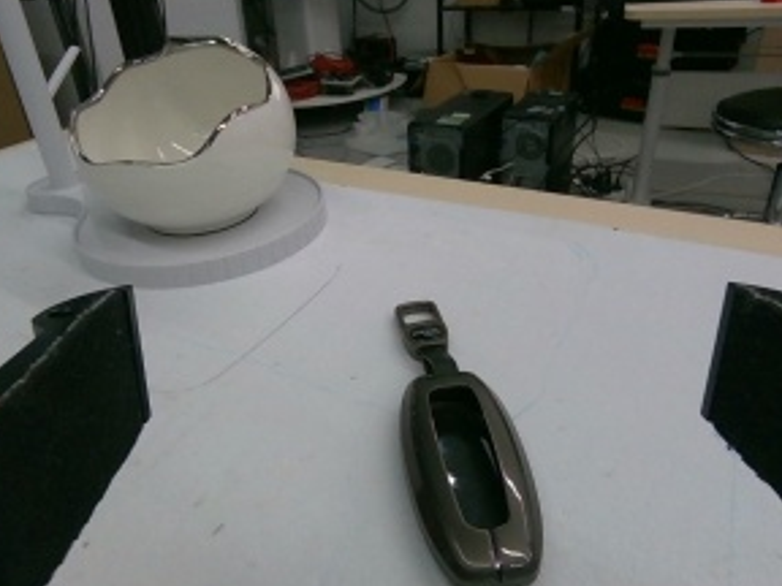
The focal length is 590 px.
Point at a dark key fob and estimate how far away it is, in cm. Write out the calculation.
Location: (471, 481)
Endpoints: (406, 460), (514, 433)
Span in the image = sqrt((514 - 406)**2 + (460 - 433)**2) = 111 px
Physical span ~ 3.9 cm
Depth = focal length * physical span / span in the image = 590 * 3.9 / 111 = 20.7 cm
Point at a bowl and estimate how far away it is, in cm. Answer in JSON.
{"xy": [183, 131], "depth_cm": 41.3}
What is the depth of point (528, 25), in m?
2.993
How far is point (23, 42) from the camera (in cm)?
41.4
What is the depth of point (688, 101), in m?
2.248
